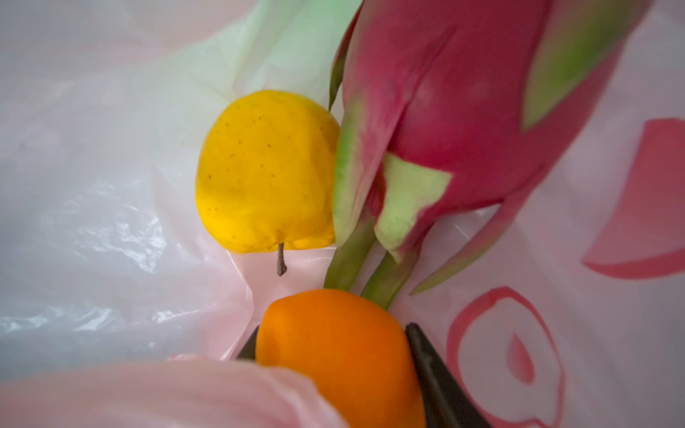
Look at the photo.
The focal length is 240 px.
Prompt: Judging from the image, how far is the orange seen at (334, 355) from the yellow fruit seen at (267, 174)?
Response: 0.059 metres

Prompt: Judging from the image, how far is the point at (544, 354) from the point at (253, 366)?
Response: 0.113 metres

Prompt: Judging from the image, how far is the point at (546, 290) from the point at (532, 302)?
Response: 0.007 metres

Prompt: Judging from the image, how far is the point at (225, 400) from the point at (470, 353)?
Response: 0.101 metres

Prompt: The orange seen at (334, 355) closer than 0.04 metres to the lens? Write 1 for yes and 0 for no.
Response: 0

Prompt: Depth reading at the point at (253, 366)?
Response: 0.070 metres

